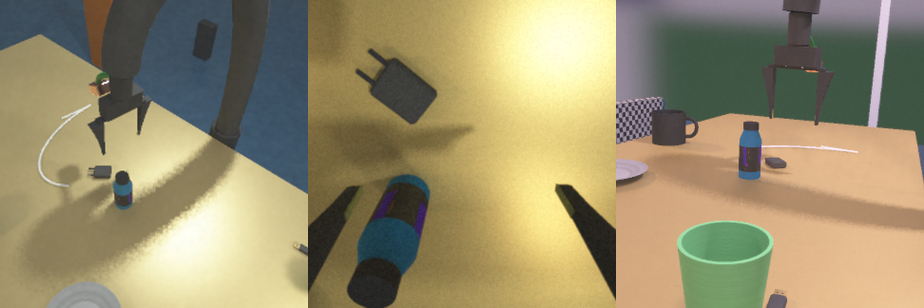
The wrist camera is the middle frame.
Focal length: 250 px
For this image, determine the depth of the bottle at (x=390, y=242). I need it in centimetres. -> 16.7 cm from the camera.
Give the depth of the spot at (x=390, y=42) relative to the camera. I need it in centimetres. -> Looks like 19.2 cm.
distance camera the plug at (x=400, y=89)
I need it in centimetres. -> Its depth is about 19.3 cm.
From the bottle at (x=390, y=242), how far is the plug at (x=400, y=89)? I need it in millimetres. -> Just about 111 mm.
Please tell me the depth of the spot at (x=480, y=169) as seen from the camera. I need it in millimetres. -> I'd say 238 mm.
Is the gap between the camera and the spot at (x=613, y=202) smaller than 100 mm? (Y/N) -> N
